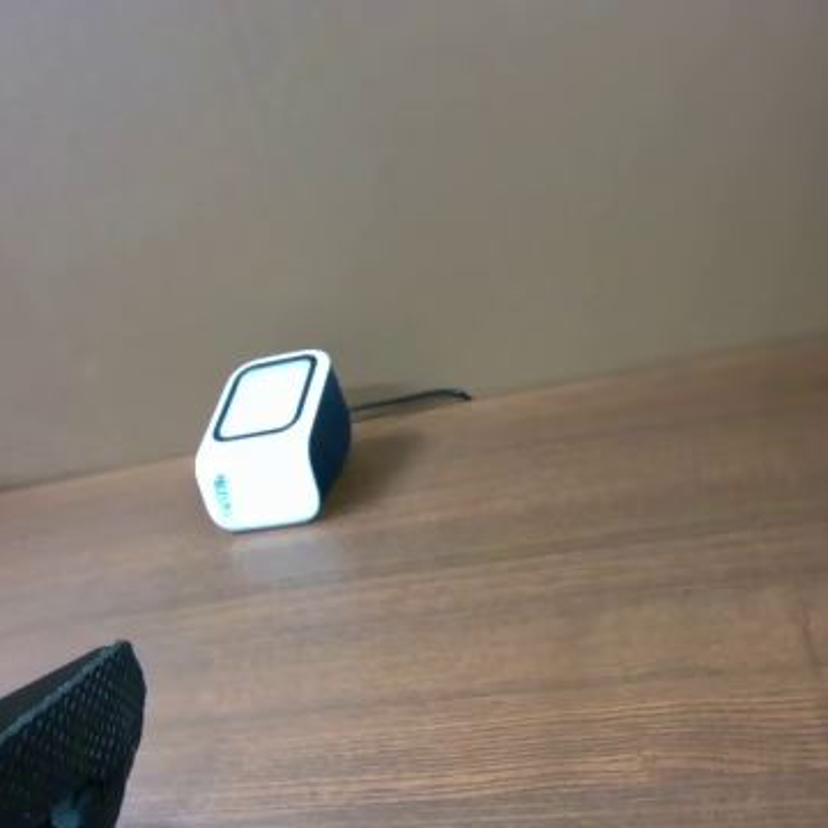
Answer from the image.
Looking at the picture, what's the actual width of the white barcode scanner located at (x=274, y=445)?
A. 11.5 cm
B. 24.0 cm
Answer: A. 11.5 cm
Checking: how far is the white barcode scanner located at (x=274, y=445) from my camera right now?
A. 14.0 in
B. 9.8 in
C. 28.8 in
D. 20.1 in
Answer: D. 20.1 in
